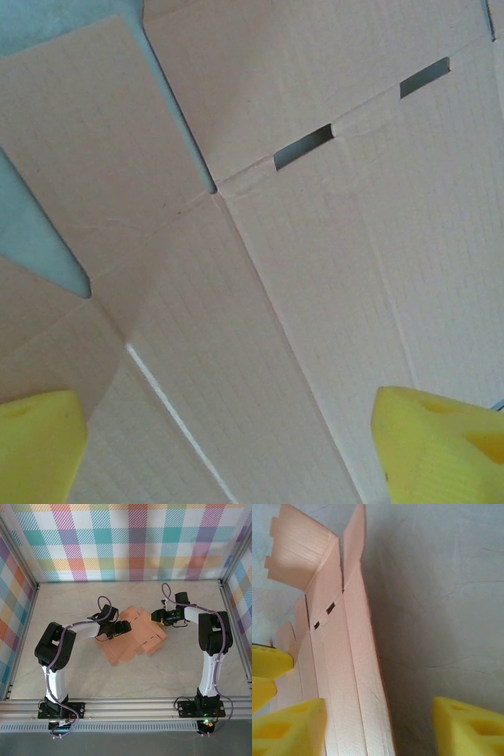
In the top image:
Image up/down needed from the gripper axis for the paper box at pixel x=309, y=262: up
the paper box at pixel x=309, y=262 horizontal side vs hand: right
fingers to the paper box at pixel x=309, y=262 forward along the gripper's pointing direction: 43 mm
